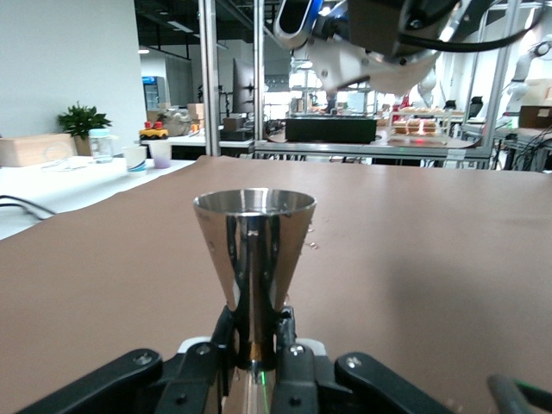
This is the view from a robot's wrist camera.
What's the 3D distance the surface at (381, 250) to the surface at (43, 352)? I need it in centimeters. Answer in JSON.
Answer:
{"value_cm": 40.6}
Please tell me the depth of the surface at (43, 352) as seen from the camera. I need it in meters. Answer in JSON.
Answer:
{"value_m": 0.279}
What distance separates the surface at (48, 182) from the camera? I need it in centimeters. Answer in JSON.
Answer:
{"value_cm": 89.4}
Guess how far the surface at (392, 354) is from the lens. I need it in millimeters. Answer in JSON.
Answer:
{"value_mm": 281}
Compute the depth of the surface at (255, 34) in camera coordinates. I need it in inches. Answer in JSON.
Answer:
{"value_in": 65.7}
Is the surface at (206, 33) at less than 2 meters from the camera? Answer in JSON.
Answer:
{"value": true}
